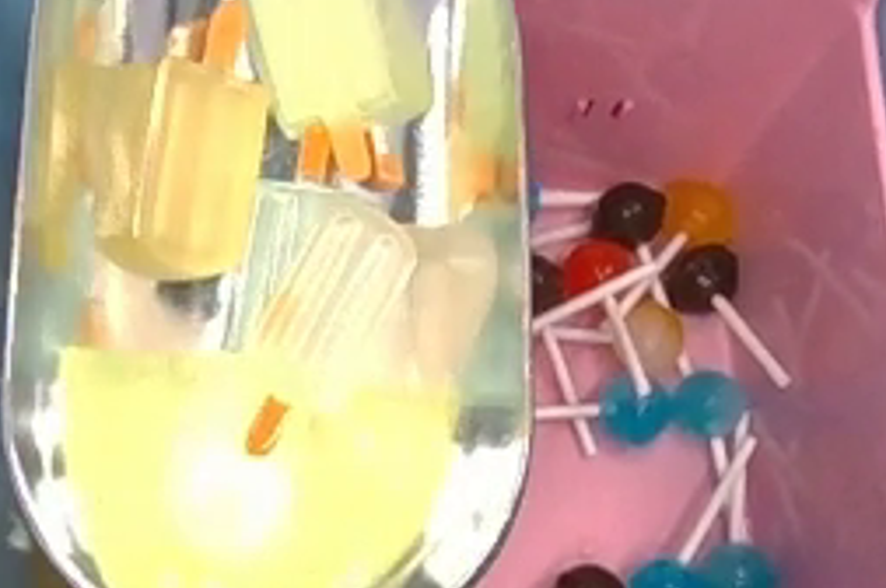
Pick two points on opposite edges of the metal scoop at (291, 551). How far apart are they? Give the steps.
True size ≈ 4.5 cm
Edges: (47, 551), (492, 551)
Apparent size = 492 - 47 = 445 px
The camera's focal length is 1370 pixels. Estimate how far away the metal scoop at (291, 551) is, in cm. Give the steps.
Depth = focal length * true size / apparent size = 1370 * 4.5 / 445 = 13.9 cm
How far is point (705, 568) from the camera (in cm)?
26.4
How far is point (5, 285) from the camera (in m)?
0.22
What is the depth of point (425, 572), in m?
0.14
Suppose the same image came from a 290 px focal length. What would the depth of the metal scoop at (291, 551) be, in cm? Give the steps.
Depth = focal length * true size / apparent size = 290 * 4.5 / 445 = 2.9 cm
